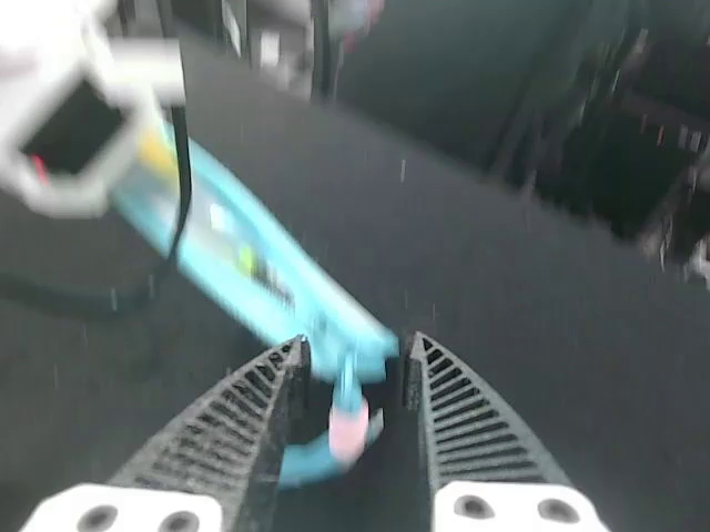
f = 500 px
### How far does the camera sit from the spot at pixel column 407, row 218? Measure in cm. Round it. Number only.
45

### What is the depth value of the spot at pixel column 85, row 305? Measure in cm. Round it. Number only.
35

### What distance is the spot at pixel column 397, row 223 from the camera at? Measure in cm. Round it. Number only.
45

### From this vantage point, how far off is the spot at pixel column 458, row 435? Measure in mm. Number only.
95

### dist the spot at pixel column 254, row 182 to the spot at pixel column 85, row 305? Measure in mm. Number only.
180

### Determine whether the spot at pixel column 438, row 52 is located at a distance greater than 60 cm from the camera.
Yes

